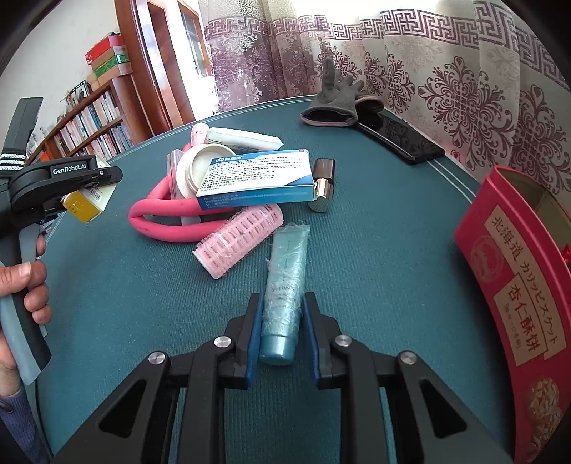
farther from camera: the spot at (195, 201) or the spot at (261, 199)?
the spot at (195, 201)
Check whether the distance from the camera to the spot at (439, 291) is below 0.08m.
no
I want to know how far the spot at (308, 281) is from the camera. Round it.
0.14m
